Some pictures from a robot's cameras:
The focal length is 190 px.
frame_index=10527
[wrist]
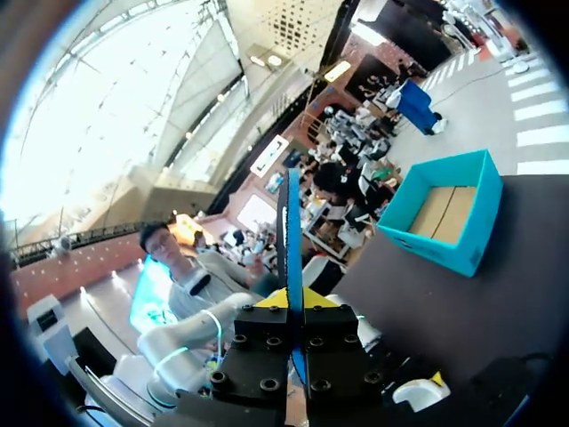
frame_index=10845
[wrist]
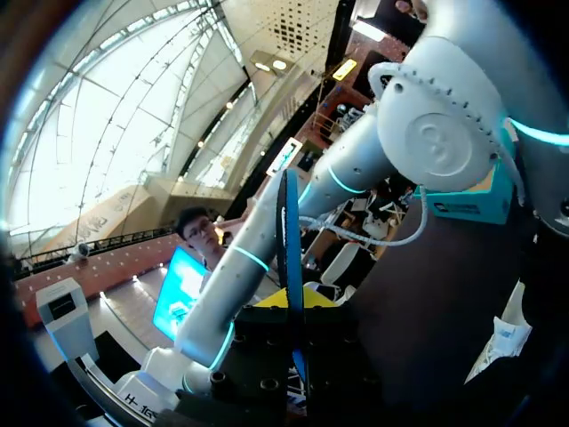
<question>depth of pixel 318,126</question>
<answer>6.59 meters</answer>
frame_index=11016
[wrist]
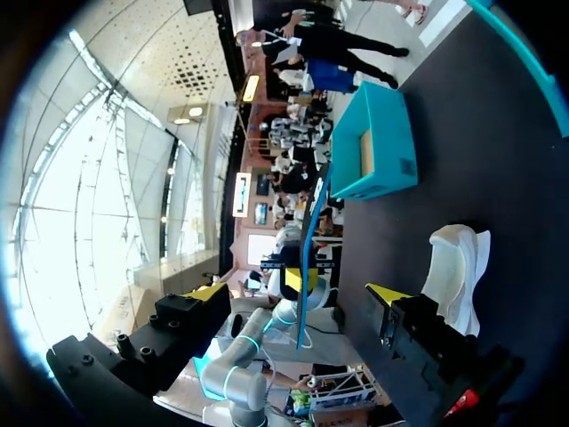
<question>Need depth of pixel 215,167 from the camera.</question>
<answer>6.54 meters</answer>
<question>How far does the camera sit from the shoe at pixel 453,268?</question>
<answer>0.21 meters</answer>
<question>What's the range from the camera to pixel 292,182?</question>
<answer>2.12 meters</answer>
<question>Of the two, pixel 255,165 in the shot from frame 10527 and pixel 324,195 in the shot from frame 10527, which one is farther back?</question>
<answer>Pixel 255,165 in the shot from frame 10527</answer>
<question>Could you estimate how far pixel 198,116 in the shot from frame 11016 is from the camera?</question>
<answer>5.17 meters</answer>
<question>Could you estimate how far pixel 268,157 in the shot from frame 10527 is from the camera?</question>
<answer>7.03 meters</answer>
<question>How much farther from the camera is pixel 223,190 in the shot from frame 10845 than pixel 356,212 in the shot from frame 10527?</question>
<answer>4.95 meters</answer>
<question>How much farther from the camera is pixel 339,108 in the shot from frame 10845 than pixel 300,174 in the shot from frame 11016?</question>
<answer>1.79 meters</answer>
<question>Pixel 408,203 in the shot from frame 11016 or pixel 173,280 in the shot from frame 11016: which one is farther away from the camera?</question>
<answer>Pixel 173,280 in the shot from frame 11016</answer>
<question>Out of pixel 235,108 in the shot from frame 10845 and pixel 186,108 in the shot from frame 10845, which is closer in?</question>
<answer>Pixel 186,108 in the shot from frame 10845</answer>
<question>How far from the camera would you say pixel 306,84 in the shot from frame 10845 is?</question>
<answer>5.77 meters</answer>
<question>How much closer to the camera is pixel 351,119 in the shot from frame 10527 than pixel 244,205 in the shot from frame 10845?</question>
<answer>3.51 meters</answer>
